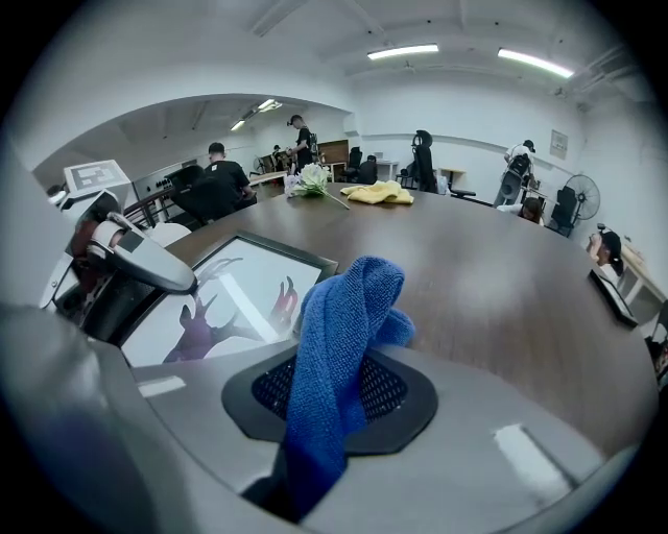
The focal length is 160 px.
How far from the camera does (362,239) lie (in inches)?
9.86

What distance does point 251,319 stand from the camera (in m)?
0.127

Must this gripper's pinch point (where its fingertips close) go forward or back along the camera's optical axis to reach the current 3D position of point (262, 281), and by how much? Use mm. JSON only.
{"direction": "forward", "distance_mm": 64}

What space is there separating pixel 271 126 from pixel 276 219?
6.323 m

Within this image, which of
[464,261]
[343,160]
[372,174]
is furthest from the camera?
[343,160]

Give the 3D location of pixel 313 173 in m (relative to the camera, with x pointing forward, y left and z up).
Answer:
(0.476, 0.070, 0.285)

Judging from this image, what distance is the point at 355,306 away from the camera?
72 millimetres

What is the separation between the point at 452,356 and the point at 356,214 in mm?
311

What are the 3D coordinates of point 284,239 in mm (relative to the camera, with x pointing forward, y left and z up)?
(271, 90, 38)

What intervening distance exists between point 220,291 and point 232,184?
5.343 ft

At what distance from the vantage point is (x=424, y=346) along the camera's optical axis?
0.347 feet

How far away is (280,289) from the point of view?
0.521 ft

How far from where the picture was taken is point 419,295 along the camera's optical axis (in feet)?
0.485

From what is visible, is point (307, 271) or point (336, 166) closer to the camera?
point (307, 271)

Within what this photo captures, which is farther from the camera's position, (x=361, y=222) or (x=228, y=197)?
(x=228, y=197)

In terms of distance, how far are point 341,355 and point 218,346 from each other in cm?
11.2

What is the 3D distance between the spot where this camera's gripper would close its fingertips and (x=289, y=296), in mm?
60

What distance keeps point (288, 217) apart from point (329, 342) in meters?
0.346

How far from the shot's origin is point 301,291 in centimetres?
15.5

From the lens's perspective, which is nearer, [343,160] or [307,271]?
[307,271]

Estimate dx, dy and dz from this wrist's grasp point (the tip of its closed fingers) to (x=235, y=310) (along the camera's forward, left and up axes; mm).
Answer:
(29, 91, 4)

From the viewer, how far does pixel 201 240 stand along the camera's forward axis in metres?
0.315

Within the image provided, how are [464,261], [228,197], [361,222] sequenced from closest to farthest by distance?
[464,261], [361,222], [228,197]

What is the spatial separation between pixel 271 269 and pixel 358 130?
490.3cm

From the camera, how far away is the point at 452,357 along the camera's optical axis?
0.308 feet

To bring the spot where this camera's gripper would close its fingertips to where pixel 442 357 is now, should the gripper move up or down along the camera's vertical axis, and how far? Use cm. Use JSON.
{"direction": "down", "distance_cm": 2.1}

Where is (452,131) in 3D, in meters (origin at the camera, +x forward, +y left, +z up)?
(2.372, -2.565, 2.814)
